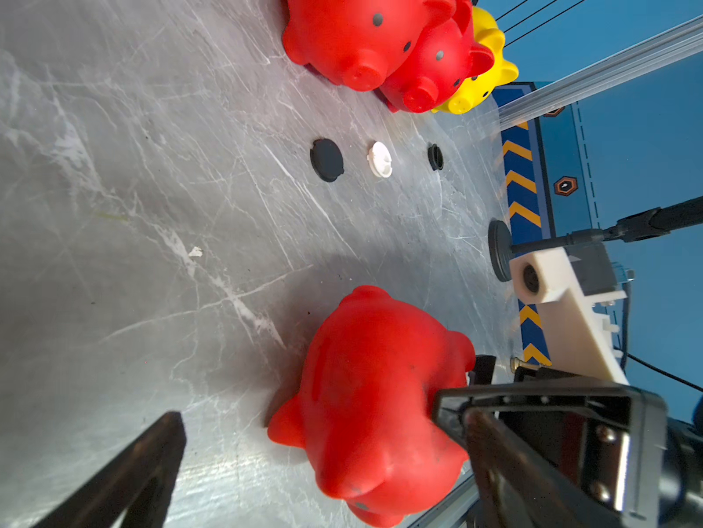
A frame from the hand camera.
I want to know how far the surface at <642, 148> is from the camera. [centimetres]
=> 66.1 cm.
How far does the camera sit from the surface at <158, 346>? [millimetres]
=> 144 mm.
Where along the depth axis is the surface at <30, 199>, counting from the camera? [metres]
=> 0.114 m.
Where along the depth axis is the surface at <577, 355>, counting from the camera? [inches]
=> 7.8 in.
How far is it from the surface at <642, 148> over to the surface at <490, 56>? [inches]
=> 23.6 in.
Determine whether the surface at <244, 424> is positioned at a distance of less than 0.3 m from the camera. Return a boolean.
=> True
